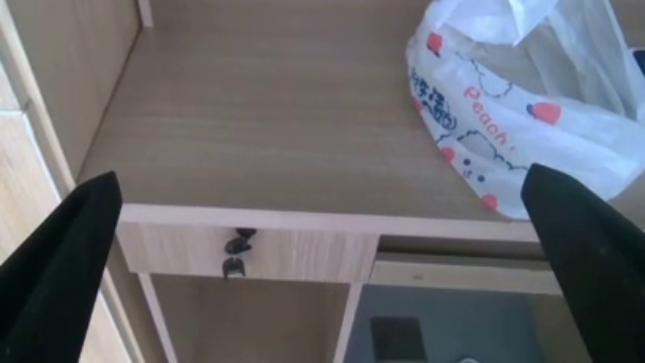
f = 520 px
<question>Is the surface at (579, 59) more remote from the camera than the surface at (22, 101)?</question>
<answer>yes</answer>
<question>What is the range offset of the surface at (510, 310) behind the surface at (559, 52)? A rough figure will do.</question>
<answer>~56 centimetres</answer>
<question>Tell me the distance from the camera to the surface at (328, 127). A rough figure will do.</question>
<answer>~58 centimetres</answer>
